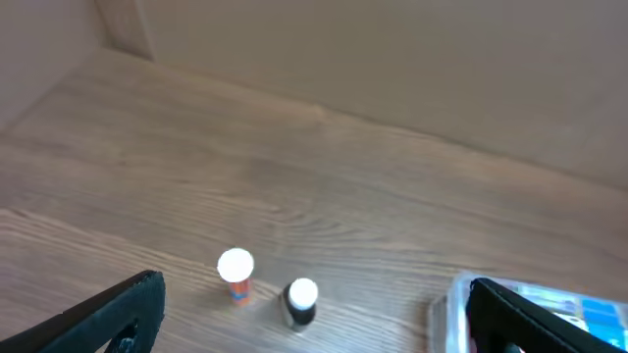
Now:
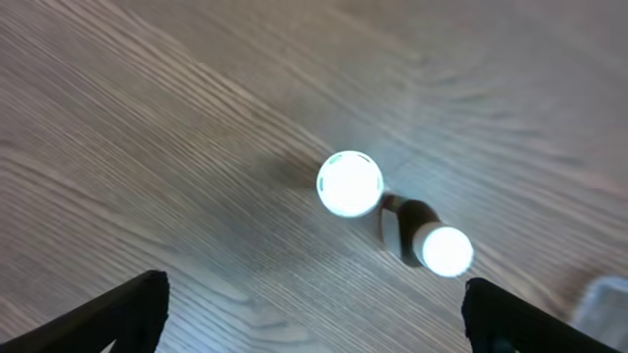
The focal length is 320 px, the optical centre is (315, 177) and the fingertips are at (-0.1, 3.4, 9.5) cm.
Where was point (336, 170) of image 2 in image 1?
[226, 258]
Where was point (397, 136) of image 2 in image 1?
[277, 255]
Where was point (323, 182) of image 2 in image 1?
[219, 267]
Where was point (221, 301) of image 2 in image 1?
out of view
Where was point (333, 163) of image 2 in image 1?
[225, 256]
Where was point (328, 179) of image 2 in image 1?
[221, 264]
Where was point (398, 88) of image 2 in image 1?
[270, 227]
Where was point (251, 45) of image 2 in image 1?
[173, 228]
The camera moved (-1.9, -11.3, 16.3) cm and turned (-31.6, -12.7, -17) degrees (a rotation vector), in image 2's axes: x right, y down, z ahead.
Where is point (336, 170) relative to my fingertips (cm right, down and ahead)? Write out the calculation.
Match in image 1: (226, 258)
Lens distortion: small
Without the rotation = (226, 258) rotated by (31.6, 12.7, 17) degrees = (305, 60)
Parallax in y = 60 - 170 = -110 px
Pixels from centre = 60 - 177 = -117 px
Depth = (focal length * move down - pixels from centre * move ahead) / parallax = (320 * (-11.3) - (-117) * 16.3) / (-110) = (-3616 - (-1907.1)) / (-110) = -1708.9 / (-110) = 15.5 cm
Right of the camera = (x - centre x) * depth / focal length = (336 - 315) * 15.5 / 320 = 1.0 cm
Down from the camera = (y - centre y) * depth / focal length = (170 - 177) * 15.5 / 320 = -0.3 cm
From the fingertips = (right, down, depth) - fingertips = (1.0, -0.3, 15.5) - (-0.1, 3.4, 9.5) = (1.1, -3.7, 6.0) cm
Between the fingers? no
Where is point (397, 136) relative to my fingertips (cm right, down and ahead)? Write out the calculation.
Match in image 1: (277, 255)
Lens distortion: small
Without the rotation = (277, 255) rotated by (31.6, 12.7, 17) degrees = (355, 72)
Parallax in y = 72 - 136 = -64 px
Pixels from centre = 72 - 177 = -105 px
Depth = (focal length * move down - pixels from centre * move ahead) / parallax = (320 * (-11.3) - (-105) * 16.3) / (-64) = (-3616 - (-1711.5)) / (-64) = -1904.5 / (-64) = 29.8 cm
Right of the camera = (x - centre x) * depth / focal length = (397 - 315) * 29.8 / 320 = 7.6 cm
Down from the camera = (y - centre y) * depth / focal length = (136 - 177) * 29.8 / 320 = -3.8 cm
From the fingertips = (right, down, depth) - fingertips = (7.6, -3.8, 29.8) - (-0.1, 3.4, 9.5) = (7.7, -7.2, 20.3) cm
Between the fingers? no
